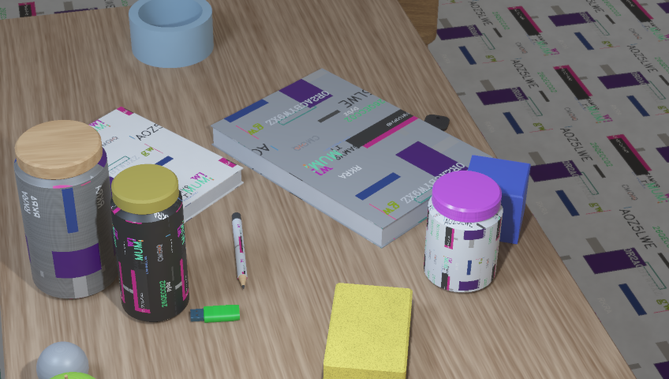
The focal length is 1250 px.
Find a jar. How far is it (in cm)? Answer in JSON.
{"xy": [463, 231], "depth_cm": 110.5}
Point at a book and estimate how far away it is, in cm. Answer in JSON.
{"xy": [345, 153], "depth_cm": 128.9}
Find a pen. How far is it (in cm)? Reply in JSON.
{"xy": [239, 249], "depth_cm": 118.7}
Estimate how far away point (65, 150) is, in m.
1.07
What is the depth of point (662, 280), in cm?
250.0
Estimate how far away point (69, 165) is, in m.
1.05
